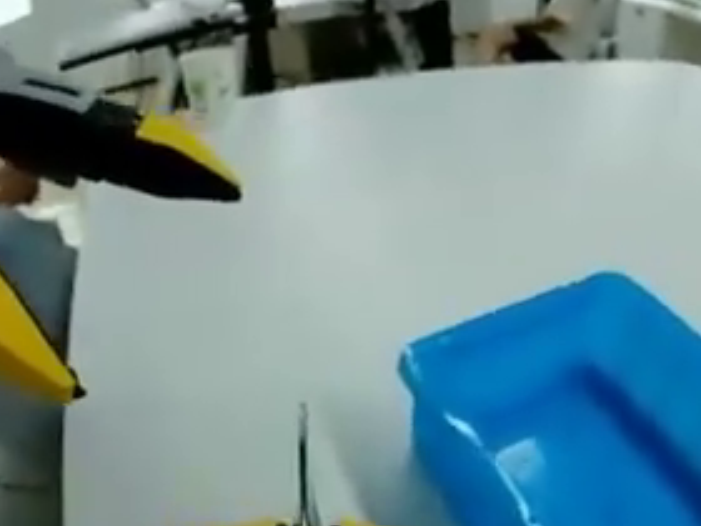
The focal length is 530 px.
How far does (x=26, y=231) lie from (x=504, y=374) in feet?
2.28

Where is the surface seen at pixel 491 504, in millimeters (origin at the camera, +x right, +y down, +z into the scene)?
(47, 77, 154)

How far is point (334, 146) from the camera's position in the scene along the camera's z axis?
0.51 metres

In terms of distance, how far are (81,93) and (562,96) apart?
0.63 m

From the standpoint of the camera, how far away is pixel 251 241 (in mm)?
364

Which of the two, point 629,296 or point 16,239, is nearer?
point 629,296

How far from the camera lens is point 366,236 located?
36.5cm

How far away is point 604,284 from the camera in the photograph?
22.3 centimetres

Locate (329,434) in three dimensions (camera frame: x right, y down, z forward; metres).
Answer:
(-0.009, 0.076, 0.225)

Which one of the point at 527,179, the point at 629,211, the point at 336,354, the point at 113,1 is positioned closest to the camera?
the point at 336,354

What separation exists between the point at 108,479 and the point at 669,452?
248mm

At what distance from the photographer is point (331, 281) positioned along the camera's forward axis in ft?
1.06

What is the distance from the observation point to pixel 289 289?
316 mm

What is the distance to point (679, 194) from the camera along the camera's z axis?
1.344ft

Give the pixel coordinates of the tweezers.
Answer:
(301,489)

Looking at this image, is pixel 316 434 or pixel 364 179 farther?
pixel 364 179

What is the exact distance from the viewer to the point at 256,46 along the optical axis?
2.760 ft

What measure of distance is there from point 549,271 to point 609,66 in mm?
723
